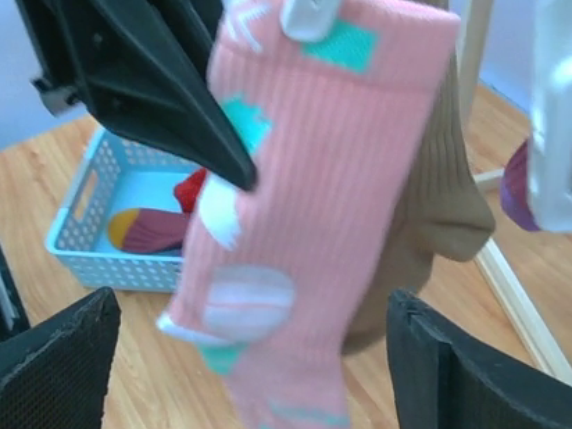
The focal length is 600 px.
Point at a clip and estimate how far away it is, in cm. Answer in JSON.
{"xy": [306, 22], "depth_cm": 17.9}
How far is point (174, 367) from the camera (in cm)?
63.8
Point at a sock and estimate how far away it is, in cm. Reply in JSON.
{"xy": [325, 102], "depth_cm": 20.1}
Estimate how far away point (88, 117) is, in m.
0.917
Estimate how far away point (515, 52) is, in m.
0.826
